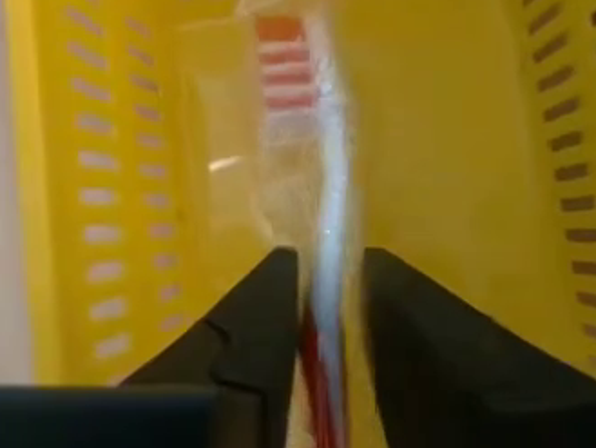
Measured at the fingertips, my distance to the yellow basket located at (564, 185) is 6 centimetres.
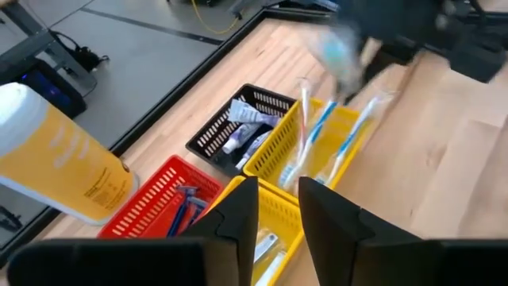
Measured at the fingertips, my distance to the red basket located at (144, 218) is 34 centimetres.
